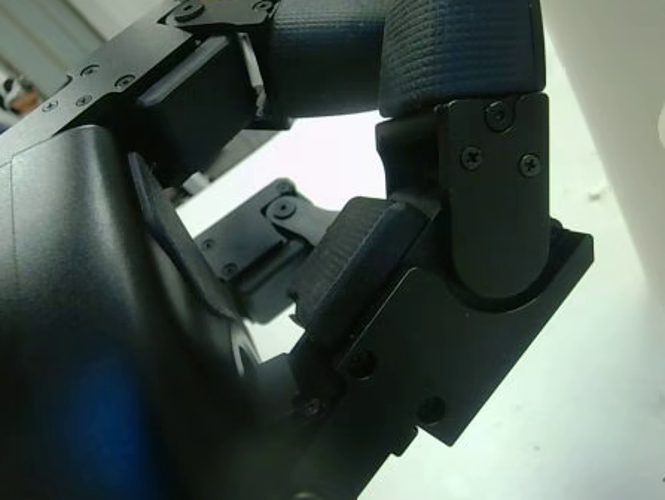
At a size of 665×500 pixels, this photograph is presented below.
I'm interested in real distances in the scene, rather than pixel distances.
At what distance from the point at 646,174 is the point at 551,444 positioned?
11.8 centimetres

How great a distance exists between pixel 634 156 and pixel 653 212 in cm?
2.3

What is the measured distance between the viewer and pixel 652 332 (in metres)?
0.21

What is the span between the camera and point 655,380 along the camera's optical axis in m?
0.20

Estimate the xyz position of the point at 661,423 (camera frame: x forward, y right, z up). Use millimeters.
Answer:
(188, 125, -66)

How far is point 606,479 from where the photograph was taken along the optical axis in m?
0.19

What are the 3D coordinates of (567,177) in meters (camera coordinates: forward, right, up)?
(0.297, 0.144, 0.045)

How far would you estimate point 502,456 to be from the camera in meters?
0.21

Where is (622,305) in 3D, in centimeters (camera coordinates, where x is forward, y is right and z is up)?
(22.6, 13.3, -2.6)

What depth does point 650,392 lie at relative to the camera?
0.647ft

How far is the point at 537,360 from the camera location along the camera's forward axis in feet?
0.76

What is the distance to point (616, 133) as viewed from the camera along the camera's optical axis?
0.15 metres

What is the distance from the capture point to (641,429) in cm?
19.0

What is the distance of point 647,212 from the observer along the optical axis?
16.4 cm
